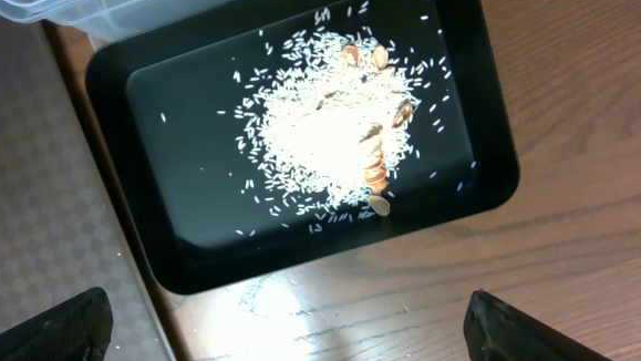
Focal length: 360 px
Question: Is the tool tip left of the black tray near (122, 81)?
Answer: No

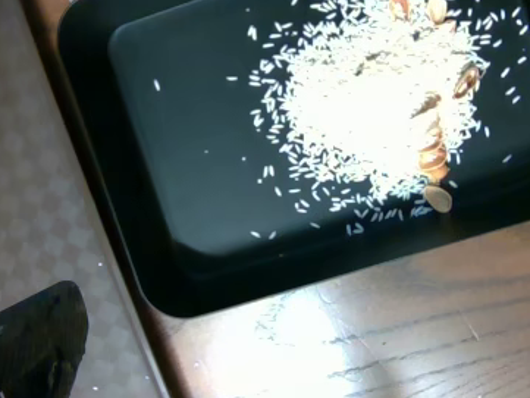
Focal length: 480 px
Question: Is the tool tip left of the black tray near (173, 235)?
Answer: No

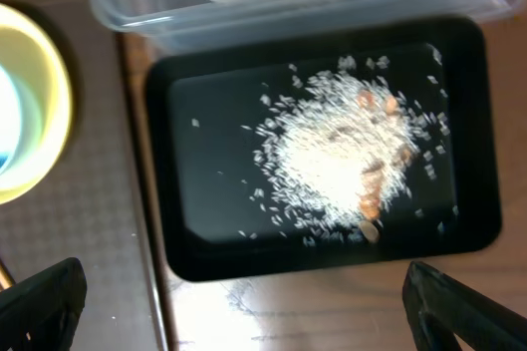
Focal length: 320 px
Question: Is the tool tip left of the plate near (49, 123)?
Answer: No

